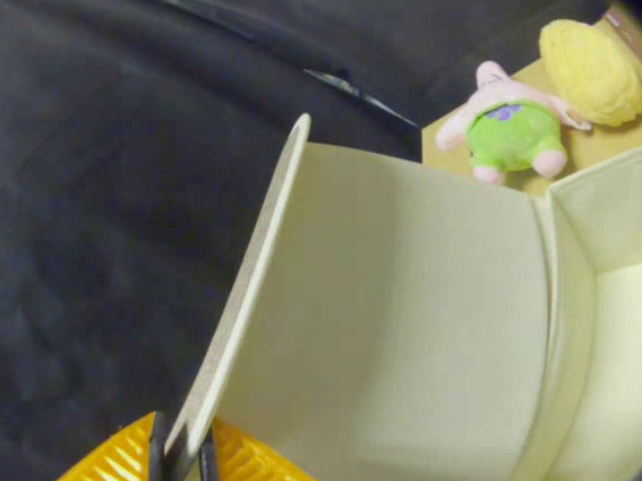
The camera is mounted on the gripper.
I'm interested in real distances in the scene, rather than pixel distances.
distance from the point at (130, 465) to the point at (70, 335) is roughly 0.407m
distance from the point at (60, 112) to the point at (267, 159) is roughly 0.364m
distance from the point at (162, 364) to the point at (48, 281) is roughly 0.206m
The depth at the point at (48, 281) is 0.389m.
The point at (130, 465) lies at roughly 0.081m from the camera.
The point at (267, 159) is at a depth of 0.616m.
